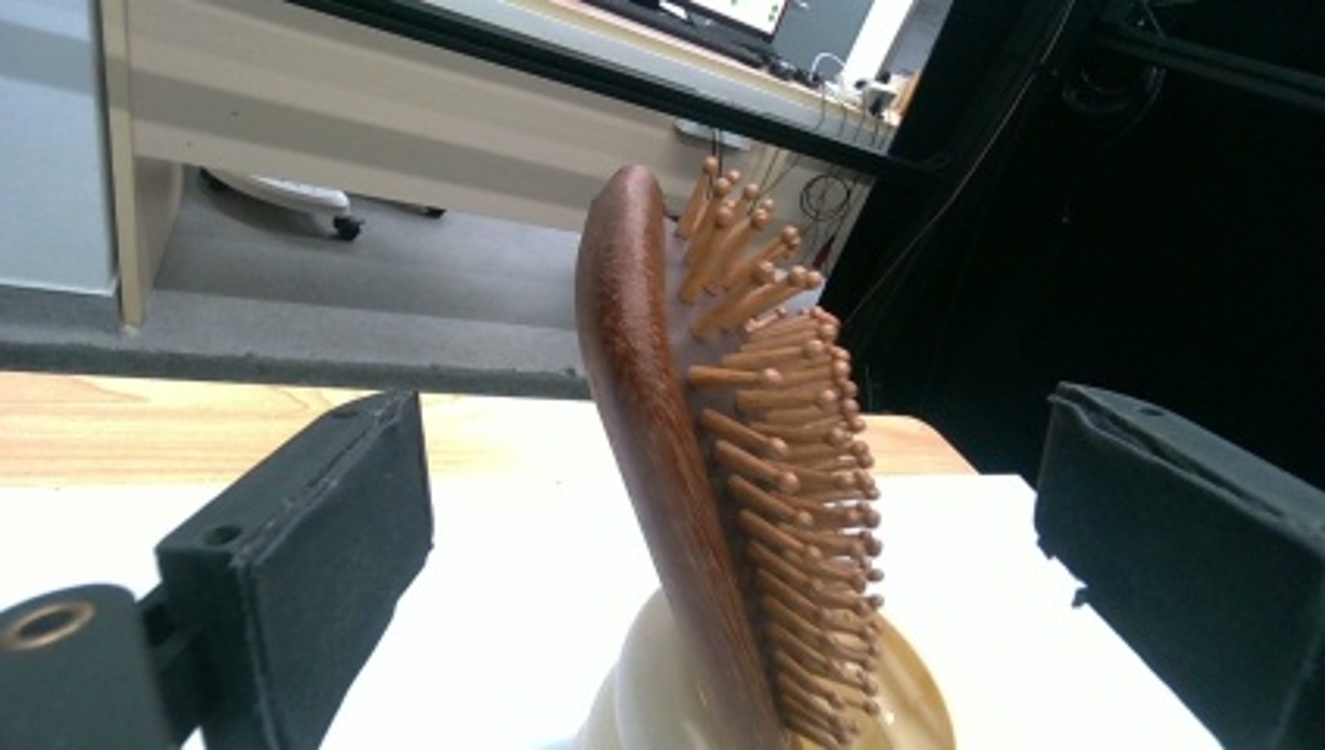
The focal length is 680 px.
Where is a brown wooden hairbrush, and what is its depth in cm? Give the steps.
Position in the image: (720, 370)
Edge pixels: (631, 493), (858, 413)
Size in the image = √((858 − 631)² + (493 − 413)²) = 241 px
Real size ≈ 3.7 cm
Depth = focal length × real size ÷ size in the image = 680 × 3.7 ÷ 241 = 10.4 cm
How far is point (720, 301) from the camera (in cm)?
9.7
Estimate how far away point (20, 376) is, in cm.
31.4
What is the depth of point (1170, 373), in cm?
114.1
